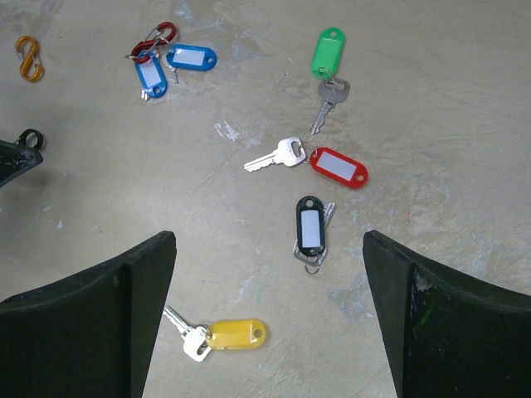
**Question:** The red clip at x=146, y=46 stays where it is. Does the green-tagged key at x=325, y=62 need to be moved left or right to reach it?
1: right 2: left
**Answer:** 2

**Question:** Check this for me: is the green-tagged key at x=325, y=62 narrower than 6 centimeters?
1: No 2: Yes
**Answer:** 2

**Question:** Direction check: does moving the red clip to the red-tagged key at x=327, y=162 mean going left or right in the image?
1: right 2: left
**Answer:** 1

**Question:** Quick check: is the red-tagged key at x=327, y=162 too wide for fingers that open to 4 centimeters?
1: No 2: Yes
**Answer:** 1

**Question:** To reach the red-tagged key at x=327, y=162, which vertical direction in the picture must the red clip travel?
1: down 2: up
**Answer:** 1

